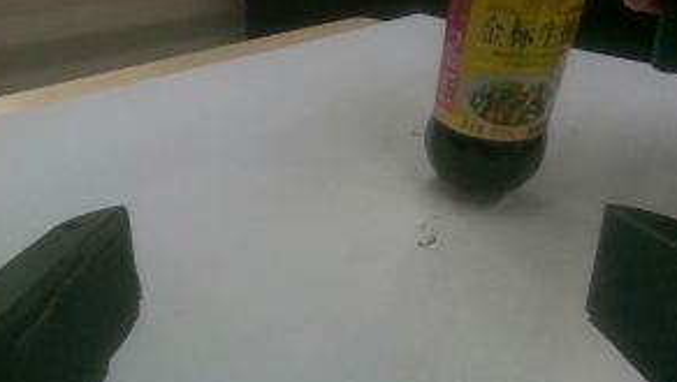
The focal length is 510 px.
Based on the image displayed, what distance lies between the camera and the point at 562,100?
451 mm

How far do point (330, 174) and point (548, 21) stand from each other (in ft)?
0.482

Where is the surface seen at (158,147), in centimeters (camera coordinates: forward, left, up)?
(33.6, 12.2, 3.0)

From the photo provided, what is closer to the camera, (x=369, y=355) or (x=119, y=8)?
(x=369, y=355)

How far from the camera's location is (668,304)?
7.6 centimetres

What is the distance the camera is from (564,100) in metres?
0.451

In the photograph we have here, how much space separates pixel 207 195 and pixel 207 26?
1.699 m

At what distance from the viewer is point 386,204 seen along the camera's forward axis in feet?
0.960

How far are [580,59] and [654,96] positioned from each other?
10.9cm

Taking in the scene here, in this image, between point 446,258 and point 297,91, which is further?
point 297,91

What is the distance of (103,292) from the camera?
0.075 m

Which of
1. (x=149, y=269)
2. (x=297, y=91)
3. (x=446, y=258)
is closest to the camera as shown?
(x=149, y=269)

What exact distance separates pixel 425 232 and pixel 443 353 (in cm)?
8.1

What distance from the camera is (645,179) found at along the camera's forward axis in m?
0.338

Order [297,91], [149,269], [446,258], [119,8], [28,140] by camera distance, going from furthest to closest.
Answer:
[119,8]
[297,91]
[28,140]
[446,258]
[149,269]

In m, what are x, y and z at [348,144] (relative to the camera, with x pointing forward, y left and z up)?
(0.354, -0.007, 0.032)

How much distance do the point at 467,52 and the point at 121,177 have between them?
211 millimetres

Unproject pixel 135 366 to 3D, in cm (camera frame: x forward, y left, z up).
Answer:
(18.5, 7.7, -6.6)

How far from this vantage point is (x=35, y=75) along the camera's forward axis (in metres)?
1.403

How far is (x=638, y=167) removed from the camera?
0.353 meters

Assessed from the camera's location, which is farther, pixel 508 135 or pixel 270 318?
pixel 508 135

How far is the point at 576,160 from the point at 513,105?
126mm

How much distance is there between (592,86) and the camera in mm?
487
